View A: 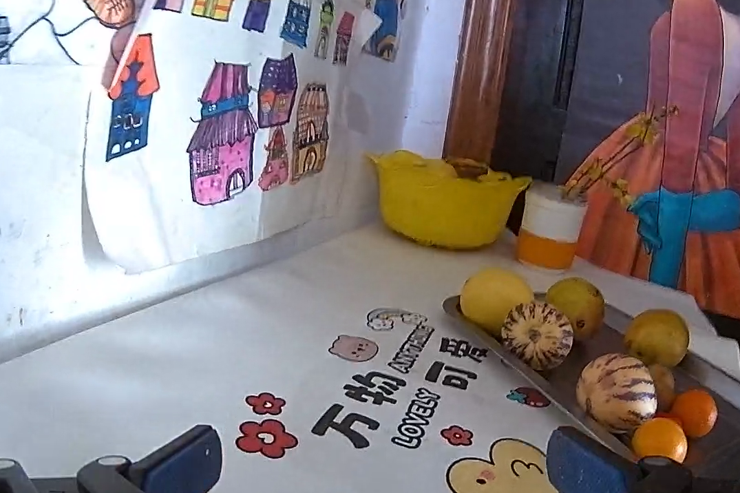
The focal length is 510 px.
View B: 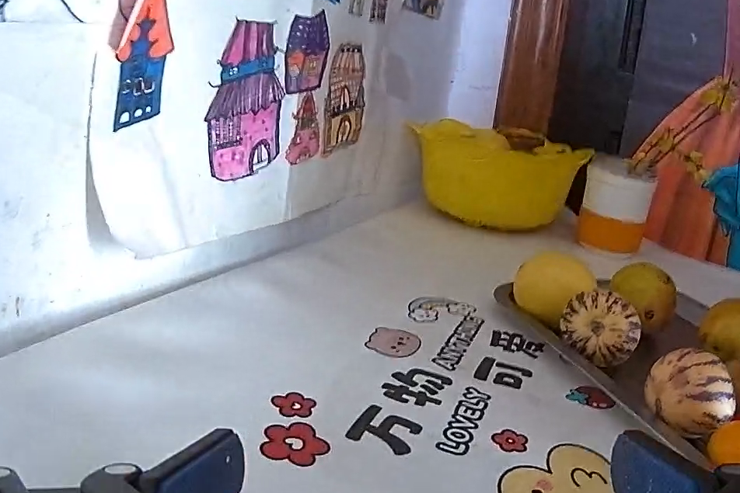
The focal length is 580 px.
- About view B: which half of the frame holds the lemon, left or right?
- right
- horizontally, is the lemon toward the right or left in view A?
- right
